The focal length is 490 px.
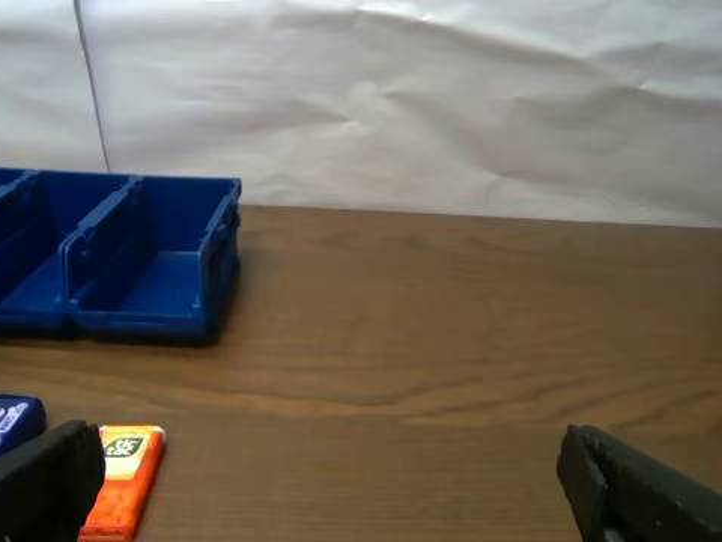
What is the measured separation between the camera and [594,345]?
416 mm

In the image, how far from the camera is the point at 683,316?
466 millimetres

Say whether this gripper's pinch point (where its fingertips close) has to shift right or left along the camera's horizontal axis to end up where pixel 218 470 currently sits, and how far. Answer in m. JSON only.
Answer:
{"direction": "left", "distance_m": 0.078}

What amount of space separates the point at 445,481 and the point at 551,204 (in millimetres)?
433

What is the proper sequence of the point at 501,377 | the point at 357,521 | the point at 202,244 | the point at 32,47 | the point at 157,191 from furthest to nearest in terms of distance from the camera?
the point at 32,47, the point at 157,191, the point at 501,377, the point at 202,244, the point at 357,521

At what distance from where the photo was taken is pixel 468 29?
0.520 m

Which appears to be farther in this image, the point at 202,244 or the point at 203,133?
the point at 203,133

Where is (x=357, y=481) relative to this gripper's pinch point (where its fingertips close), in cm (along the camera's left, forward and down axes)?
(-0.2, 18.4, 9.0)

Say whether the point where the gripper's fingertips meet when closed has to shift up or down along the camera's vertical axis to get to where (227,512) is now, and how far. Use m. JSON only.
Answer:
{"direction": "down", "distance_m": 0.098}

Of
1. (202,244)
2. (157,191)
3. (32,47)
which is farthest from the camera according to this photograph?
(32,47)

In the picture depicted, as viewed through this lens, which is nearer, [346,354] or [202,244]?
[202,244]

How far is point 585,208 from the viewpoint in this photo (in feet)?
2.057

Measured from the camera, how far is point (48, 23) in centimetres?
50.0

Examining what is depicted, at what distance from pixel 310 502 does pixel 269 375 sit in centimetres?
10.6

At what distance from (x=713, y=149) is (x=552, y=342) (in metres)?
0.370

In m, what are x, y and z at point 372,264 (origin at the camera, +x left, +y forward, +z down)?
(-0.011, 0.507, -0.007)

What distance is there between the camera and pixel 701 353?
419mm

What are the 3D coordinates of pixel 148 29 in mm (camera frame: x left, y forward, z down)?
(225, 508, -255)

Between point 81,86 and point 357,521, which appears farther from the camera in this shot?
point 81,86

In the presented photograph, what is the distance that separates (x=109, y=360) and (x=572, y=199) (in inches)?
21.31

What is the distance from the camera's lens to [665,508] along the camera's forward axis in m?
0.072

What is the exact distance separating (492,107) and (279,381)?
393 millimetres

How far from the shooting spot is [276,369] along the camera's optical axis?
0.361 metres

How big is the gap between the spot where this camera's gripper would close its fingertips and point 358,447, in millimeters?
219

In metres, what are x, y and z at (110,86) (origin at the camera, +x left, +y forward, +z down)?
(0.279, 0.534, -0.205)

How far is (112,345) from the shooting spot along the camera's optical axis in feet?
1.204

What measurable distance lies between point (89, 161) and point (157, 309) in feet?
0.920
